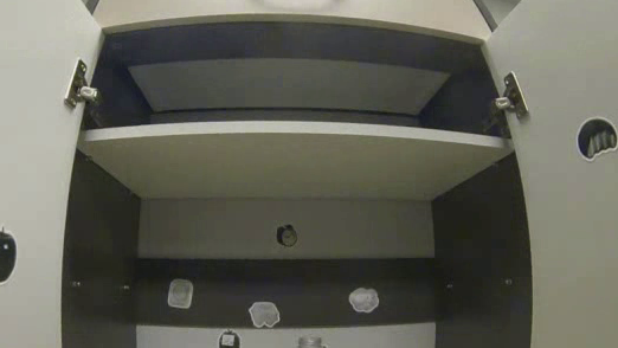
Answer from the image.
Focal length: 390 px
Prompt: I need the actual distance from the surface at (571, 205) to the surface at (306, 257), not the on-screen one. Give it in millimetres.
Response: Approximately 400 mm

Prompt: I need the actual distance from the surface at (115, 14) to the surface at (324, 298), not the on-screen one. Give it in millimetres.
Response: Approximately 550 mm

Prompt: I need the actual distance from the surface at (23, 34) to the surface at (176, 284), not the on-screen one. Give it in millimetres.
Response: Approximately 459 mm

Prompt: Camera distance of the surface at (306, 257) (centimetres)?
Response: Approximately 57.8 cm

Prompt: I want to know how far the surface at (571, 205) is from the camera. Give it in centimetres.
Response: Approximately 29.9 cm

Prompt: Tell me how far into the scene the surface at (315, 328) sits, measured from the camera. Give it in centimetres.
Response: Approximately 53.4 cm

